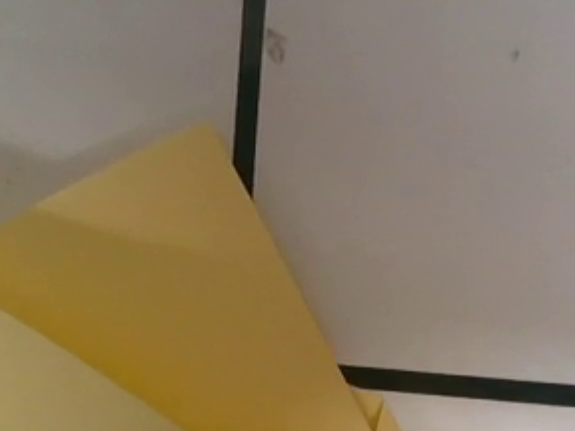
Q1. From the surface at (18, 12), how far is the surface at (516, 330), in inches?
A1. Approximately 4.0 inches.

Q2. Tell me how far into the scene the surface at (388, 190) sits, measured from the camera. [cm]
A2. The depth is 13.6 centimeters.

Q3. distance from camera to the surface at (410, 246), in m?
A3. Depth: 0.136 meters.

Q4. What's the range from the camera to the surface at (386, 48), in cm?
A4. Depth: 13.7 centimeters.

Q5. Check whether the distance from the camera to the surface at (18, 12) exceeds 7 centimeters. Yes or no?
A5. Yes

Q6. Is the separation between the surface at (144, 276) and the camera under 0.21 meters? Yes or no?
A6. Yes

